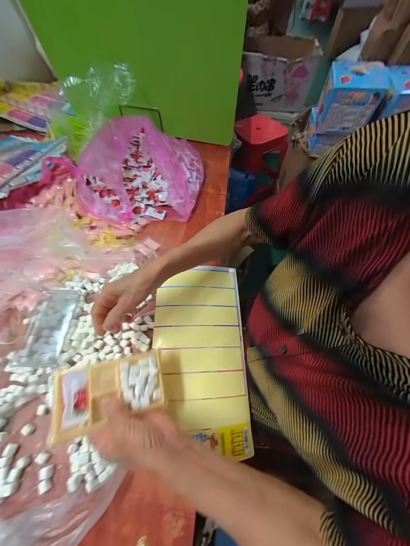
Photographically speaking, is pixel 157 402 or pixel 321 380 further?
pixel 157 402

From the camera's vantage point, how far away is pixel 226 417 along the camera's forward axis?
1.045 ft

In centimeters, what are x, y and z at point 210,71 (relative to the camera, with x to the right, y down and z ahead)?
(1.2, -48.1, 46.4)

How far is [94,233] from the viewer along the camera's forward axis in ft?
1.517

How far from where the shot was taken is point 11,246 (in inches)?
16.25

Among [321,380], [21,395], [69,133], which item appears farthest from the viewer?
[69,133]

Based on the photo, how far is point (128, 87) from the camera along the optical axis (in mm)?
570

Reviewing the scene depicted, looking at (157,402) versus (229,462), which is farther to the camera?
(157,402)

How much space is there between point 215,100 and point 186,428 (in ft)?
2.705

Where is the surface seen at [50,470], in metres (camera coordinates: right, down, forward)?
(-0.222, 0.284, 0.280)

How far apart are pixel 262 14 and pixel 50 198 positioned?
6.753ft

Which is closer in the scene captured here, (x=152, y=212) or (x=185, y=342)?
(x=185, y=342)

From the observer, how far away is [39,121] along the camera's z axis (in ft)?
2.425

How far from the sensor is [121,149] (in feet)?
1.878

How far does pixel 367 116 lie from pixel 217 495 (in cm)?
99.6

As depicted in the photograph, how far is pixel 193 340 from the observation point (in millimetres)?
382

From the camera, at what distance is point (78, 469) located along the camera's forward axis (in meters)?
0.275

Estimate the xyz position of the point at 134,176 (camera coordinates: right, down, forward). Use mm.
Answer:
(-204, -278, 563)

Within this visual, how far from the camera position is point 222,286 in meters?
0.429

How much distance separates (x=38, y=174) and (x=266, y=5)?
2.090m

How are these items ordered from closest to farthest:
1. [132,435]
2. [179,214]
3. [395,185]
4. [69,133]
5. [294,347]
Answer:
[395,185] → [132,435] → [294,347] → [179,214] → [69,133]

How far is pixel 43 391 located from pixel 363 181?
51.3cm

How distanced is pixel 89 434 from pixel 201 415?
0.518 feet
